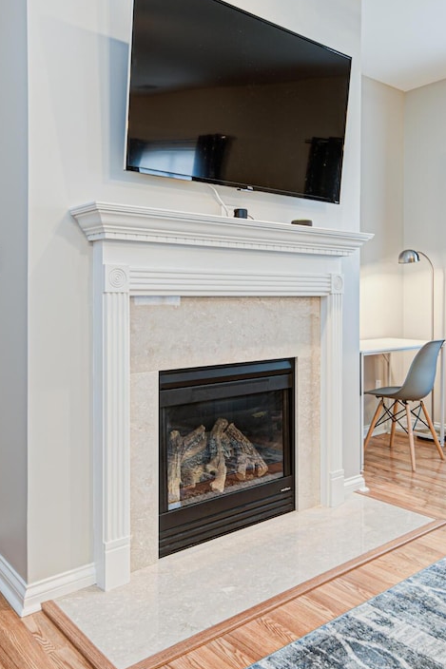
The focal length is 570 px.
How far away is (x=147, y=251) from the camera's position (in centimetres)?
212

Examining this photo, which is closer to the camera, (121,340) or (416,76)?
(121,340)

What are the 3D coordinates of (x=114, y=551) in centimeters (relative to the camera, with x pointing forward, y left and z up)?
(210, 39, -78)

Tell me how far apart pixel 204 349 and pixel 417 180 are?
299cm

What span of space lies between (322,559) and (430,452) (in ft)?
6.44

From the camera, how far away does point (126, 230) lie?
2.00 meters

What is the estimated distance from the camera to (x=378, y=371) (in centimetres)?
450

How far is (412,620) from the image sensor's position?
6.42ft

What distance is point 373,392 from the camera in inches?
152

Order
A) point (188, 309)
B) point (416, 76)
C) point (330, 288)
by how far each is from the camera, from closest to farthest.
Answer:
point (188, 309)
point (330, 288)
point (416, 76)

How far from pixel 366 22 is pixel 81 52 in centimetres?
219

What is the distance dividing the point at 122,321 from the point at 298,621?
46.0 inches

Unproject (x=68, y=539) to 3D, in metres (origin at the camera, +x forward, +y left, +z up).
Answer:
(2.08, 0.55, -0.73)

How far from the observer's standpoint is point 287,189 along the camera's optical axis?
8.59ft

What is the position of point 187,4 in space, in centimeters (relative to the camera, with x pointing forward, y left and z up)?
(212, 14, 129)

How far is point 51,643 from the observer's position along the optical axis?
5.94 ft

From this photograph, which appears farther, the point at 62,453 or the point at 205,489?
the point at 205,489

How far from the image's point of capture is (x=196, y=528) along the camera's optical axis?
244 cm

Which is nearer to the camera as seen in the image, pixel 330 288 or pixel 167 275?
pixel 167 275

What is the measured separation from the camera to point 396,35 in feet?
11.7

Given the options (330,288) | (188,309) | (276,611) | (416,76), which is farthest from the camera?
(416,76)

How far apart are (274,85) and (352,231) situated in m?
0.92

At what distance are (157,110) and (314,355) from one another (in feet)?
4.65
